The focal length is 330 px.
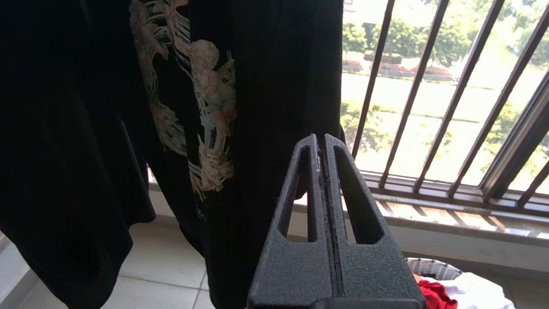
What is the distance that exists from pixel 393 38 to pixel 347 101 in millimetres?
229

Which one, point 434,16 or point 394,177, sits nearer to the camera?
point 434,16

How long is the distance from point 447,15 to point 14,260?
1.54 meters

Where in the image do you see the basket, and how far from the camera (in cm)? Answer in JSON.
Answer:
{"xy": [433, 268], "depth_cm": 93.7}

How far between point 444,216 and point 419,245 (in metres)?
0.15

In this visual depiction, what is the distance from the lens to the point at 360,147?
44.54 inches

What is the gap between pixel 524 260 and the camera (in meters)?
1.18

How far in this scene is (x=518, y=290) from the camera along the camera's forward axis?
1.21m

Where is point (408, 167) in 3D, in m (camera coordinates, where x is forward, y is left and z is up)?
(1.156, -0.482, -0.046)

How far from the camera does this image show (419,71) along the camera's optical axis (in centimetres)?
89.4

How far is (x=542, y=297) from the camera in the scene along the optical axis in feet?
3.90

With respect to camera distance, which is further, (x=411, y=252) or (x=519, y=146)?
(x=411, y=252)

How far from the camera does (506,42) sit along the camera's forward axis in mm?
818

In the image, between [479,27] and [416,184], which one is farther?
[416,184]

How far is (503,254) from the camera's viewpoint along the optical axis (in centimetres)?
117.0

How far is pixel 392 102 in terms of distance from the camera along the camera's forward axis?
990mm

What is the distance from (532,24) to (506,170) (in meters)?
0.50

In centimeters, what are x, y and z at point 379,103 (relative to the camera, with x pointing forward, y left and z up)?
(100.0, -32.4, 16.0)

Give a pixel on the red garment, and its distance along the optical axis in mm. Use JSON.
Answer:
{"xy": [438, 305], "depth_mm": 760}
